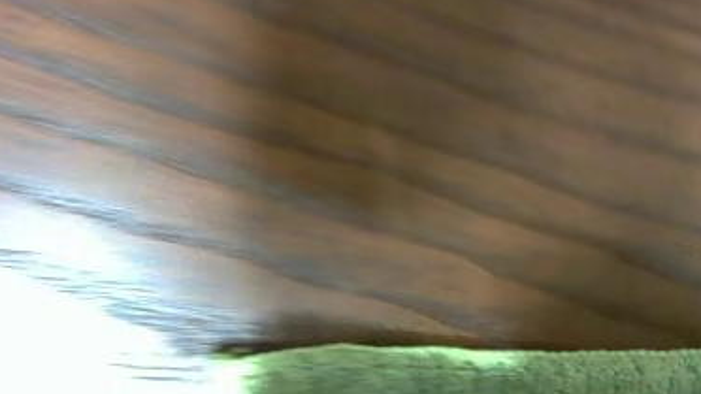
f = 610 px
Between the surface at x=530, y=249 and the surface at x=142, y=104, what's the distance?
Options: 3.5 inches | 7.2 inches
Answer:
3.5 inches
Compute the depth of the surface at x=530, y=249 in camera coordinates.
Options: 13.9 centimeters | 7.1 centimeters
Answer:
13.9 centimeters
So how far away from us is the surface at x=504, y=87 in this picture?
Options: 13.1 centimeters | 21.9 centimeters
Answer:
13.1 centimeters
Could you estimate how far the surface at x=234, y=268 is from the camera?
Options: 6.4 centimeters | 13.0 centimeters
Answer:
13.0 centimeters
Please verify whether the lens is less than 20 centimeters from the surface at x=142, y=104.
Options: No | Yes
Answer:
Yes
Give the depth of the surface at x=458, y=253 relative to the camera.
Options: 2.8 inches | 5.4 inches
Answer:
5.4 inches
